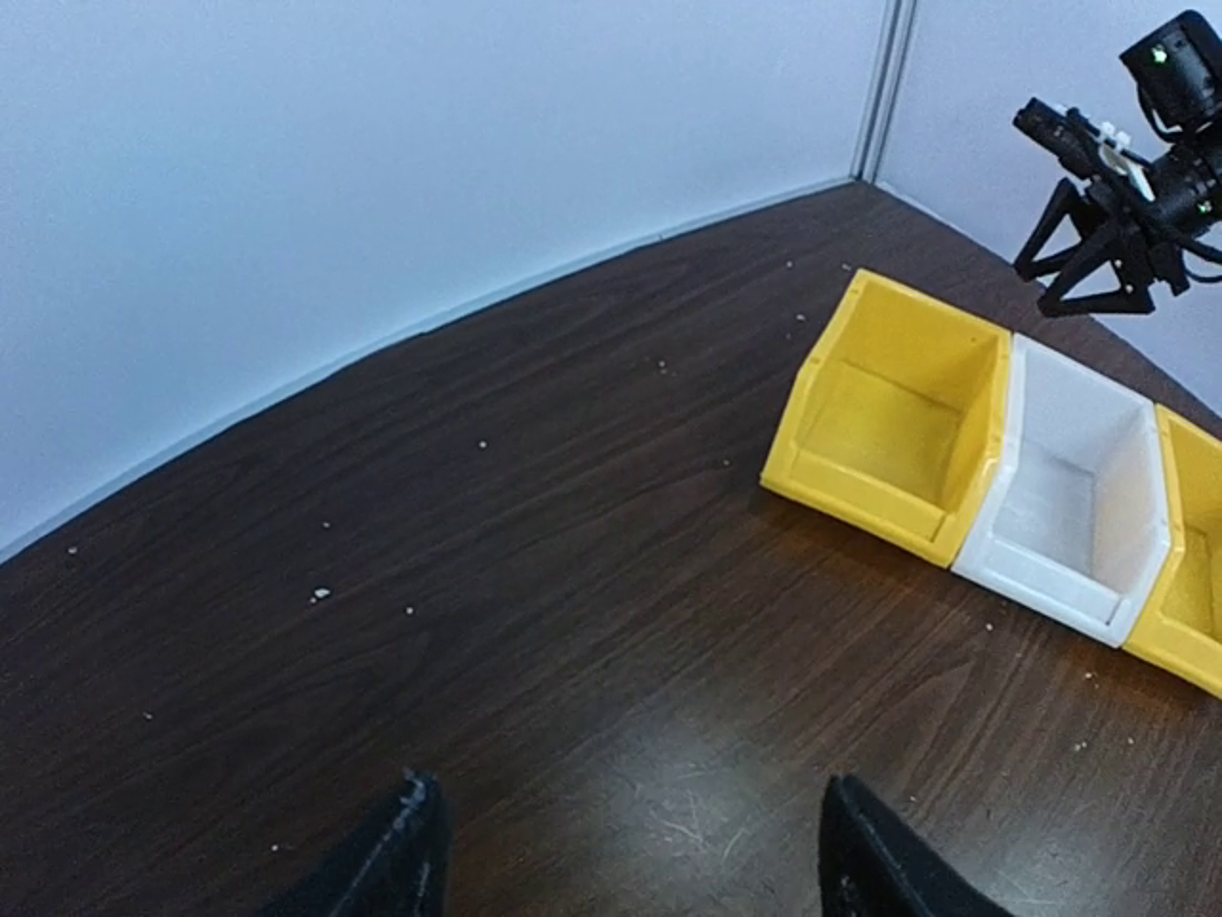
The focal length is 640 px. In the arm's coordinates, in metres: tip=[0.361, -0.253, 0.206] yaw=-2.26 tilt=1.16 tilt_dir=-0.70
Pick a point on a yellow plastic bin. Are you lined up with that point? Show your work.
Yellow plastic bin: at (892, 425)
Where the gripper would land if it went straight down: (621, 903)
Error right in the image ≈ 0.186 m
Error up in the image ≈ 0.290 m
Image right, in the arm's axes = (cos(yaw), sin(yaw)) = (cos(-2.26), sin(-2.26)) = (-0.636, -0.772)
Image up, in the arm's axes = (-sin(yaw), cos(yaw)) = (0.772, -0.636)
Move = error right × image right + error up × image up = 0.186 × (-0.636, -0.772) + 0.290 × (0.772, -0.636) = (0.106, -0.328) m
Goal = tip + move = (0.361, -0.253) + (0.106, -0.328) = (0.467, -0.581) m
Length of the move = √(0.106² + (-0.328)²) = 0.345 m
Lined up (within 0.02 m)? 0.345 ≥ 0.02, so no
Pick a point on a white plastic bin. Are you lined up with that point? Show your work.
White plastic bin: at (1072, 530)
Where the gripper would land if it went straight down: (621, 903)
Error right in the image ≈ 0.309 m
Error up in the image ≈ 0.203 m
Image right, in the arm's axes = (cos(yaw), sin(yaw)) = (cos(-2.26), sin(-2.26)) = (-0.636, -0.772)
Image up, in the arm's axes = (-sin(yaw), cos(yaw)) = (0.772, -0.636)
Move = error right × image right + error up × image up = 0.309 × (-0.636, -0.772) + 0.203 × (0.772, -0.636) = (-0.040, -0.368) m
Goal = tip + move = (0.361, -0.253) + (-0.040, -0.368) = (0.321, -0.621) m
Length of the move = √((-0.040)² + (-0.368)²) = 0.370 m
Lined up (within 0.02 m)? 0.370 ≥ 0.02, so no
